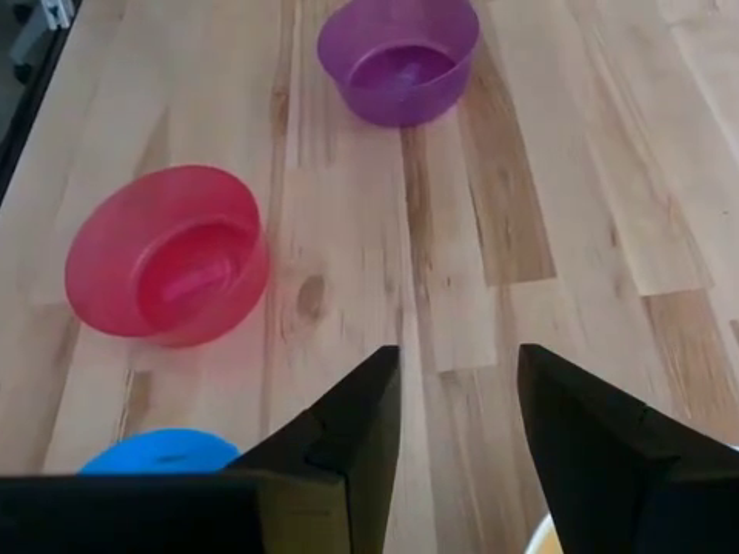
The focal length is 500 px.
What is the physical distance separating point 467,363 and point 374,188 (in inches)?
5.62

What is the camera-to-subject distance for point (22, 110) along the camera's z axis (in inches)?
18.47

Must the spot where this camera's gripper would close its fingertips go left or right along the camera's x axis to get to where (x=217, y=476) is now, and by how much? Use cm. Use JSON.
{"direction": "left", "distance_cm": 3.3}

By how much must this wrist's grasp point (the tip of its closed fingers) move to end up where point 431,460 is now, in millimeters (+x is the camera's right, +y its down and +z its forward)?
(11, 77, 153)

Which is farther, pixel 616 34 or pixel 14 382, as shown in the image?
pixel 616 34

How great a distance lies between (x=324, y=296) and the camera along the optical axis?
32.1 centimetres

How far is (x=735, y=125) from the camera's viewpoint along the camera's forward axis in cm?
32.0

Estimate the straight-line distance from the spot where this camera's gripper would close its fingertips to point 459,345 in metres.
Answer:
0.18

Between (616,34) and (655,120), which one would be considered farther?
(616,34)

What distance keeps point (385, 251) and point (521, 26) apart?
23.8cm

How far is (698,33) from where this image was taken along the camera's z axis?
36.6 cm

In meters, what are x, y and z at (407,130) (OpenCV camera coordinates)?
(0.029, -0.110, 0.374)

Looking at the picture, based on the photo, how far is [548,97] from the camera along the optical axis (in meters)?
0.36

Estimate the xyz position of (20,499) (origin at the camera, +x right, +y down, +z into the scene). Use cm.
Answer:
(-2.4, 1.6, 3.7)

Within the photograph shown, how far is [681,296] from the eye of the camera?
10.74 inches

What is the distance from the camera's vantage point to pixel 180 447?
250mm

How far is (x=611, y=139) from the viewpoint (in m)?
0.33

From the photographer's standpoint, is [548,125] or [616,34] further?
[616,34]

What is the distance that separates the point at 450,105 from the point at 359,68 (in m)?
0.09

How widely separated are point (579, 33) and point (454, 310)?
0.871 ft

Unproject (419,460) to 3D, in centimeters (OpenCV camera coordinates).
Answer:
(2.7, 9.7, 26.1)

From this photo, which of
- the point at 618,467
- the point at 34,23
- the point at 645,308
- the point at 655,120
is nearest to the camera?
the point at 618,467

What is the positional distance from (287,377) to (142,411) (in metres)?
0.09

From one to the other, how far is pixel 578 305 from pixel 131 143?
1.199 feet

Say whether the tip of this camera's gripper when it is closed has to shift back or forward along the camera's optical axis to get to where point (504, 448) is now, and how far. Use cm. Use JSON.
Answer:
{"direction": "forward", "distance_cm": 14.8}

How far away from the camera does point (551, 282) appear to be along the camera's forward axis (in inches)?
11.56

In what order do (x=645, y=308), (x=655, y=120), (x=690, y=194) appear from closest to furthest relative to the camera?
(x=645, y=308) < (x=690, y=194) < (x=655, y=120)
